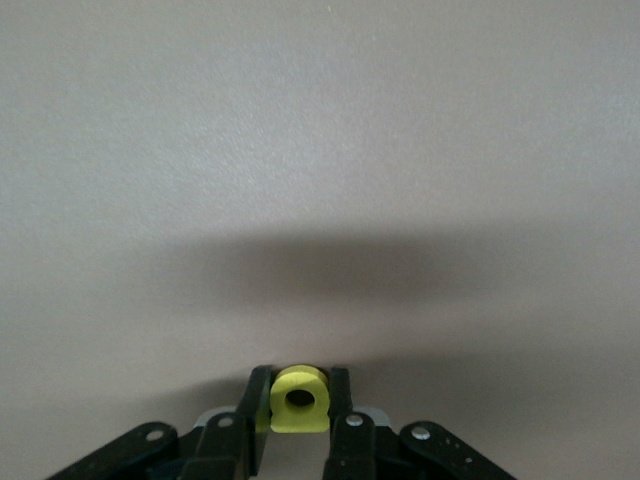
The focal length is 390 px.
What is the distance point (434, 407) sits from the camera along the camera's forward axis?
161 mm

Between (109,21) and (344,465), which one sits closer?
(344,465)

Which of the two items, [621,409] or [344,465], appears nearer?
[344,465]

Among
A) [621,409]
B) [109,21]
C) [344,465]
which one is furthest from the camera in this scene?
[621,409]

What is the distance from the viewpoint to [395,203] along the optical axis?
153 mm

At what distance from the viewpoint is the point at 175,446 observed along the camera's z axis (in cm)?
11.0

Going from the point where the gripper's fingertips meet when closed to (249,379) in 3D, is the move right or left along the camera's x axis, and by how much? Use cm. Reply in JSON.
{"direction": "left", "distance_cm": 1.8}

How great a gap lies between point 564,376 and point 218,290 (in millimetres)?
148

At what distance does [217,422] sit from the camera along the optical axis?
117mm

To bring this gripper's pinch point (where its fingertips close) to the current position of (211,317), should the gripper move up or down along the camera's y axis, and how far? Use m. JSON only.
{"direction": "up", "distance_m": 0.033}

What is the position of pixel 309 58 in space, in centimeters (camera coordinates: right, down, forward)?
(-0.5, -7.1, 14.6)

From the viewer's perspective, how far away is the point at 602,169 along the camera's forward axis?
0.504 feet

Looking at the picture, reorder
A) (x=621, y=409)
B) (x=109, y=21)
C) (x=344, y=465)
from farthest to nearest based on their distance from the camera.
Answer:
(x=621, y=409) > (x=109, y=21) > (x=344, y=465)

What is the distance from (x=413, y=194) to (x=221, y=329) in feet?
0.31

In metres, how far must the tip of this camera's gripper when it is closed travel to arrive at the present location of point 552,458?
0.11

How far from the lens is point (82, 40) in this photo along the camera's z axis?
14.3 centimetres

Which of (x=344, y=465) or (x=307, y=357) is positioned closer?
(x=344, y=465)

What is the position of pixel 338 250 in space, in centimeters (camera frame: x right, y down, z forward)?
(0.6, 0.2, 15.4)

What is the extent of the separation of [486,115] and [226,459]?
0.479ft

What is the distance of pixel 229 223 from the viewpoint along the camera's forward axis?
0.496 ft

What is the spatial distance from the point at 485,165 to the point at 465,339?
2.78 inches

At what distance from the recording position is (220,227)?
15.1 cm

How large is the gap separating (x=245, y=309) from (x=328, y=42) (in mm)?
108

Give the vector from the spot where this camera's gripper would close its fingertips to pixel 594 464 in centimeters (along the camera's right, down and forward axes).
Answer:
(12.7, 3.2, 0.1)

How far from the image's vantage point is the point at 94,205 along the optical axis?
0.15 meters

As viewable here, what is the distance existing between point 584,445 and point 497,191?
11.6 centimetres

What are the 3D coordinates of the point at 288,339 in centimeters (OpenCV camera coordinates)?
(-1.4, 3.8, 15.6)
